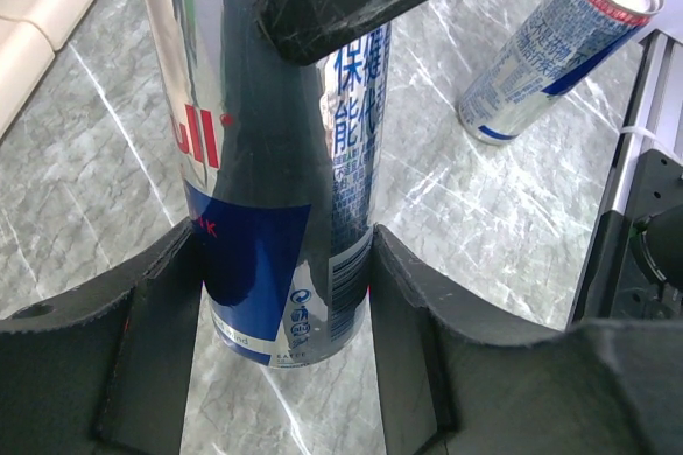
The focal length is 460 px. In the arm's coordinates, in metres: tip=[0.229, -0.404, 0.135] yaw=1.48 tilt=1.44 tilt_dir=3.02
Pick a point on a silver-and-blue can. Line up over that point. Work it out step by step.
Silver-and-blue can: pixel (277, 139)
Spot straight below the gripper: (290, 232)
Offset right in the picture ≈ -0.015 m
Offset up in the picture ≈ -0.009 m (measured parallel to the ground, though from here the point appears above the landing spot)
Picture right, in the arm's axes = (cos(yaw), sin(yaw)) = (cos(1.48), sin(1.48)) = (0.091, 0.996)
Picture up, in the arm's axes = (-sin(yaw), cos(yaw)) = (-0.996, 0.091)
Move = offset right · picture right + offset up · picture up = -0.015 · (0.091, 0.996) + (-0.009) · (-0.996, 0.091) = (0.008, -0.016) m
New position = tip + move = (0.229, -0.404) + (0.008, -0.016) = (0.237, -0.420) m
Distance to move = √(0.008² + (-0.016)²) = 0.018 m
Lined up before the move (within 0.02 m)? 0.018 < 0.02, so yes
